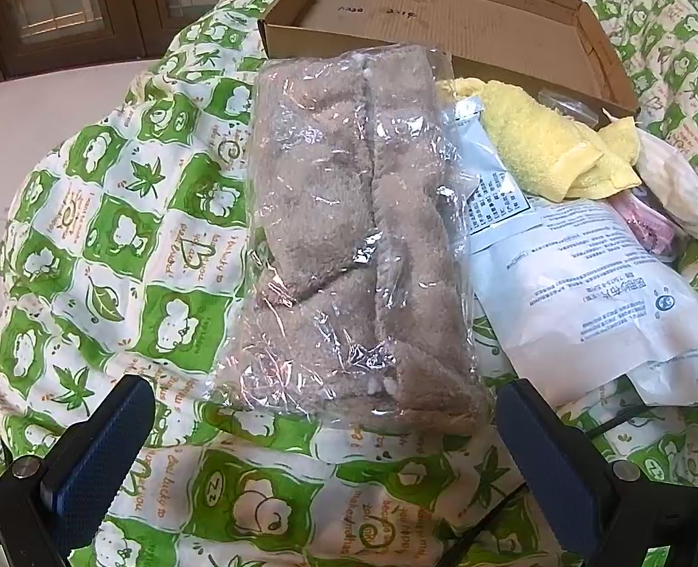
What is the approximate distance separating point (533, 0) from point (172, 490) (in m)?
0.51

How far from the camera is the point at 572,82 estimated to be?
0.980ft

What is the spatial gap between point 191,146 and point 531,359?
0.635 ft

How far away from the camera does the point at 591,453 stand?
7.2cm

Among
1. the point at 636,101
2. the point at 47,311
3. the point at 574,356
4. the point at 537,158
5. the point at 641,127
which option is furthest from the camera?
the point at 641,127

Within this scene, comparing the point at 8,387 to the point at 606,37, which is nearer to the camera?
the point at 8,387

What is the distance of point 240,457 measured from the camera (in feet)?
0.43

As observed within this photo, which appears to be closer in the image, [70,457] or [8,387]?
[70,457]

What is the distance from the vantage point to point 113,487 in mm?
76

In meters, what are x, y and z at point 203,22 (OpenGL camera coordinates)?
(-0.136, 0.250, -0.321)

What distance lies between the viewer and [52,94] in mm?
1100

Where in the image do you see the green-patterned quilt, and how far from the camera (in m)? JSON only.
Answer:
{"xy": [129, 234], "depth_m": 0.187}

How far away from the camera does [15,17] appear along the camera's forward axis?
3.183 feet

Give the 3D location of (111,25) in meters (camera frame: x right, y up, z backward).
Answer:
(-0.822, 0.905, -1.064)

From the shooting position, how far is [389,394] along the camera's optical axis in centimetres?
14.2

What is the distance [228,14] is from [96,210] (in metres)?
0.24

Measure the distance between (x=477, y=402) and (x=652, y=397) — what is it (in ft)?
0.24

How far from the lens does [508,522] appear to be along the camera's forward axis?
0.13 m
